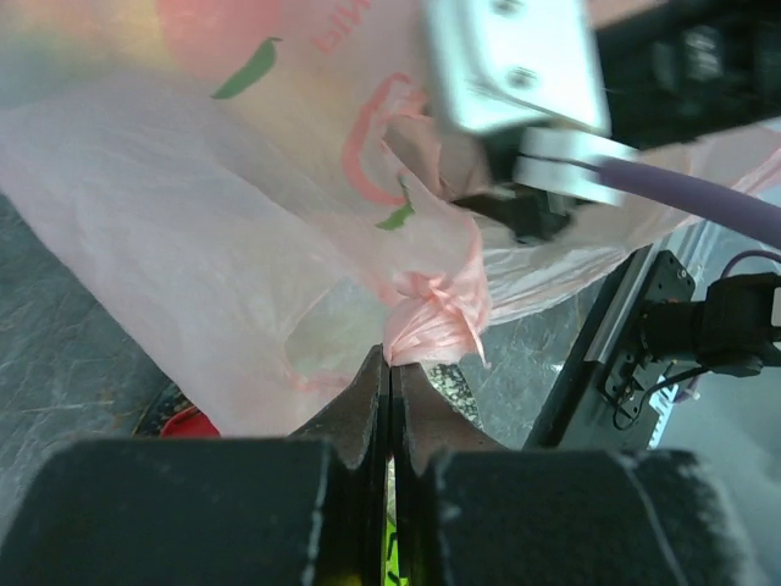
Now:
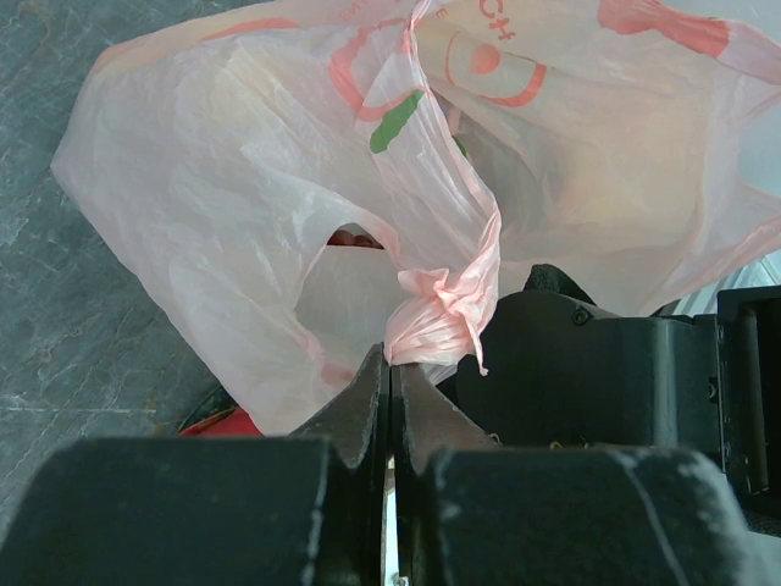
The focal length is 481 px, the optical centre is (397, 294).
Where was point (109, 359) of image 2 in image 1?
[50, 351]
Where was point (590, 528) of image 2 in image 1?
on the gripper
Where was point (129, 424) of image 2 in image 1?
[85, 419]
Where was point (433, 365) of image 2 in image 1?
moved
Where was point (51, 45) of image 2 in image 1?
out of view
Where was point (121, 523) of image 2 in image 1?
on the gripper
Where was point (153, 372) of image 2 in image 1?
[104, 360]
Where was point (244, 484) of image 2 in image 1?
on the gripper
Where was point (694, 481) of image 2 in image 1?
on the gripper
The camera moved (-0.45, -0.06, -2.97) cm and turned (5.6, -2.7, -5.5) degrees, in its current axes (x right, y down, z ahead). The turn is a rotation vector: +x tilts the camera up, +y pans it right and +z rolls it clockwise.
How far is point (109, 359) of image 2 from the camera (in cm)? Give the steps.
In image 1: (50, 351)
Lens distortion: small
With the camera's turn undone = (50, 351) rotated by (-5.6, 2.7, 5.5) degrees = (73, 365)
Disparity in x = 73 - 109 = -36 px
Pixels from centre = 73 - 397 = -324 px
Depth = (focal length * move right - pixels from centre * move ahead) / disparity = (481 * (-0.45) - (-324) * (-2.97)) / (-36) = (-216.45 - 962.28) / (-36) = -1178.73 / (-36) = 32.7 cm
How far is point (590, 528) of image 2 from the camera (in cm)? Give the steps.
In image 1: it moves with the camera, so can't triangulate
Depth: about 3.0 cm
